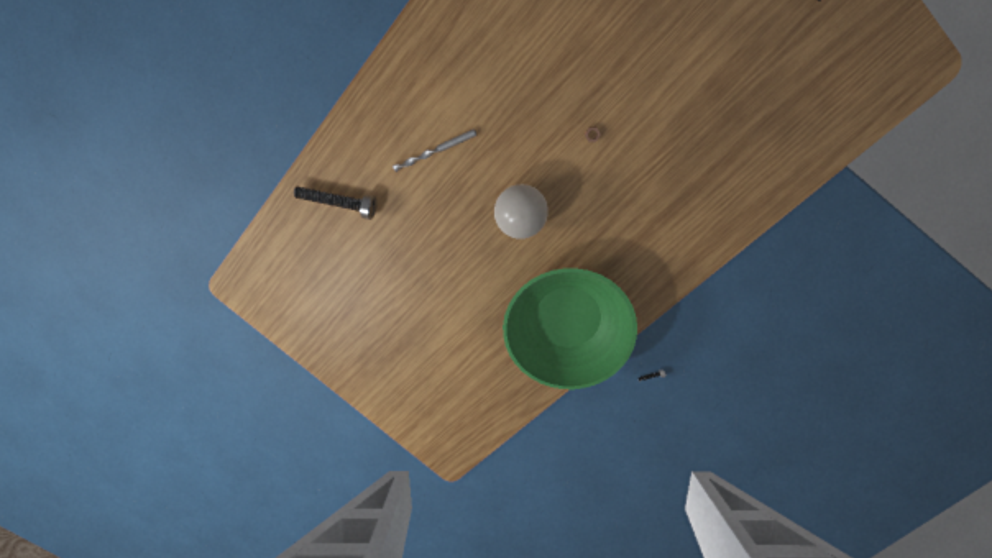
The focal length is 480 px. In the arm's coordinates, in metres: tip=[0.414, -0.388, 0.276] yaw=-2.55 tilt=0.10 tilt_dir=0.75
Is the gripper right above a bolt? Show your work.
Bolt: at (339, 201)
Spot straight below the gripper: (553, 218)
Offset right in the picture ≈ -0.166 m
Offset up in the picture ≈ 0.014 m
Picture right, in the arm's axes = (cos(yaw), sin(yaw)) = (cos(-2.55), sin(-2.55)) = (-0.830, -0.558)
Picture up, in the arm's axes = (-sin(yaw), cos(yaw)) = (0.558, -0.830)
Move = offset right × picture right + offset up × picture up = -0.166 × (-0.830, -0.558) + 0.014 × (0.558, -0.830) = (0.146, 0.081) m
Goal = tip + move = (0.414, -0.388) + (0.146, 0.081) = (0.560, -0.307) m
Distance to move = √(0.146² + 0.081²) = 0.167 m
Lined up (within 0.02 m)? 0.167 ≥ 0.02, so no
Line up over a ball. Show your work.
Ball: at (521, 210)
Spot straight below the gripper: (553, 218)
Offset right in the picture ≈ -0.022 m
Offset up in the picture ≈ 0.012 m
Picture right, in the arm's axes = (cos(yaw), sin(yaw)) = (cos(-2.55), sin(-2.55)) = (-0.830, -0.558)
Picture up, in the arm's axes = (-sin(yaw), cos(yaw)) = (0.558, -0.830)
Move = offset right × picture right + offset up × picture up = -0.022 × (-0.830, -0.558) + 0.012 × (0.558, -0.830) = (0.025, 0.002) m
Goal = tip + move = (0.414, -0.388) + (0.025, 0.002) = (0.439, -0.386) m
Distance to move = √(0.025² + 0.002²) = 0.025 m
Lined up before the move (within 0.02 m)? 0.025 ≥ 0.02, so no
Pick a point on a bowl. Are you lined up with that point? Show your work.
Bowl: at (570, 329)
Spot straight below the gripper: (553, 218)
Offset right in the picture ≈ 0.018 m
Offset up in the picture ≈ -0.093 m
Picture right, in the arm's axes = (cos(yaw), sin(yaw)) = (cos(-2.55), sin(-2.55)) = (-0.830, -0.558)
Picture up, in the arm's axes = (-sin(yaw), cos(yaw)) = (0.558, -0.830)
Move = offset right × picture right + offset up × picture up = 0.018 × (-0.830, -0.558) + (-0.093) × (0.558, -0.830) = (-0.067, 0.067) m
Goal = tip + move = (0.414, -0.388) + (-0.067, 0.067) = (0.347, -0.321) m
Distance to move = √((-0.067)² + 0.067²) = 0.095 m
Lined up (within 0.02 m)? 0.095 ≥ 0.02, so no
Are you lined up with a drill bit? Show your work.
Drill bit: at (437, 150)
Spot straight below the gripper: (553, 218)
Offset right in the picture ≈ -0.087 m
Offset up in the picture ≈ 0.051 m
Picture right, in the arm's axes = (cos(yaw), sin(yaw)) = (cos(-2.55), sin(-2.55)) = (-0.830, -0.558)
Picture up, in the arm's axes = (-sin(yaw), cos(yaw)) = (0.558, -0.830)
Move = offset right × picture right + offset up × picture up = -0.087 × (-0.830, -0.558) + 0.051 × (0.558, -0.830) = (0.101, 0.006) m
Goal = tip + move = (0.414, -0.388) + (0.101, 0.006) = (0.515, -0.382) m
Distance to move = √(0.101² + 0.006²) = 0.101 m
Lined up (within 0.02 m)? 0.101 ≥ 0.02, so no
